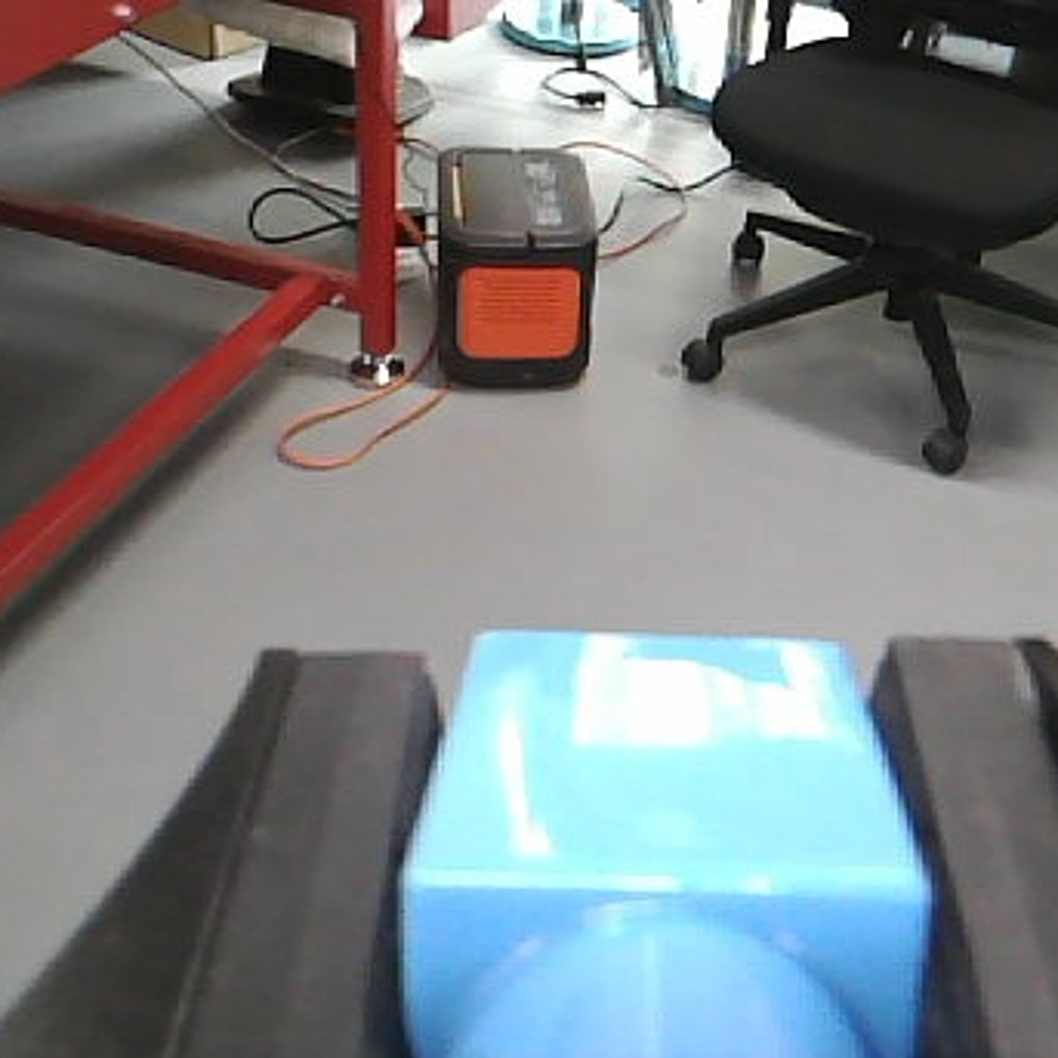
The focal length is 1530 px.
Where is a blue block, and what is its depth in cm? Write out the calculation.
Location: (664, 880)
Endpoints: (402, 876), (926, 888)
Apparent size = √((926 - 402)² + (888 - 876)²) = 524 px
Real size ≈ 2.9 cm
Distance from the camera = focal length × real size / apparent size = 1530 × 2.9 / 524 = 8.5 cm
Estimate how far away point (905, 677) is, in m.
0.101
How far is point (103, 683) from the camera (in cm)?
163.0
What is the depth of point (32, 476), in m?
1.910
